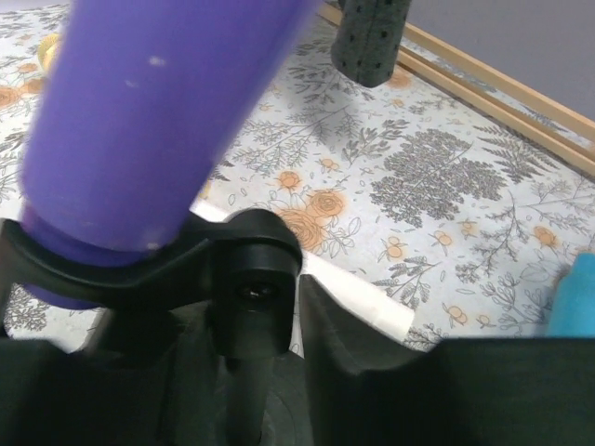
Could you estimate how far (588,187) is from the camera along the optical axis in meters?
0.405

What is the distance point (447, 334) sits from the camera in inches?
10.71

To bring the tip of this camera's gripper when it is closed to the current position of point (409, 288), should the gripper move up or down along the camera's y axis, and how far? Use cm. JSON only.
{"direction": "down", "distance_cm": 2.7}

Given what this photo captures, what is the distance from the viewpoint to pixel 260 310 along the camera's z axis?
10.1 centimetres

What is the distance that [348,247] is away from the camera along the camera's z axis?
30.7 cm

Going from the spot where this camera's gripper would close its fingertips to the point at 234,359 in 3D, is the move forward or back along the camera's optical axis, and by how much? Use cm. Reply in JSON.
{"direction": "back", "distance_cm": 3.6}

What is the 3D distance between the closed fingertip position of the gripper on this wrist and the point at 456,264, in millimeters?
213

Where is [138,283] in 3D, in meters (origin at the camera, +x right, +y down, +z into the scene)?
(-0.033, 0.013, 0.081)

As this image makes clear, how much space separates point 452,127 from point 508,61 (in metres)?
0.182

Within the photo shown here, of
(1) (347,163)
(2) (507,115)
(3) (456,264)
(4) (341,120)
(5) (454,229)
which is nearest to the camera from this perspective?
(3) (456,264)

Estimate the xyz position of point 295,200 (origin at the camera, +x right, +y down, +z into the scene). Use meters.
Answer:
(-0.003, -0.019, 0.331)

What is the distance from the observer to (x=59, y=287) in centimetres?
7.3

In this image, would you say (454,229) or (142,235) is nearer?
(142,235)

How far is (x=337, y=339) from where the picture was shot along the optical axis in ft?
0.277

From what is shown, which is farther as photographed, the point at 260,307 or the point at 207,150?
the point at 260,307

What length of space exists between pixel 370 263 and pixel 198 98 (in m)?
0.250

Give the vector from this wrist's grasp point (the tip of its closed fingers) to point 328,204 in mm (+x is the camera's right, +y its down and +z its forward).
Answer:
(38, -35, 185)

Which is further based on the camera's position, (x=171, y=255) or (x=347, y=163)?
(x=347, y=163)

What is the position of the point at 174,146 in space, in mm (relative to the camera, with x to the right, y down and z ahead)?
(-22, -14, 70)

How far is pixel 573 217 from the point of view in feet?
1.217

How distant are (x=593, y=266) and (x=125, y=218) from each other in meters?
0.333

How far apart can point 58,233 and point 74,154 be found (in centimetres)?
1.7

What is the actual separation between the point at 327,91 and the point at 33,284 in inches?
16.45

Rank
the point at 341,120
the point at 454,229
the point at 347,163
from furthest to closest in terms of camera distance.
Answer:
the point at 341,120
the point at 347,163
the point at 454,229

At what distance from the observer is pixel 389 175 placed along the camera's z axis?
371 millimetres

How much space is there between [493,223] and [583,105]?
0.919 ft

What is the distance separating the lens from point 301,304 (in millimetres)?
114
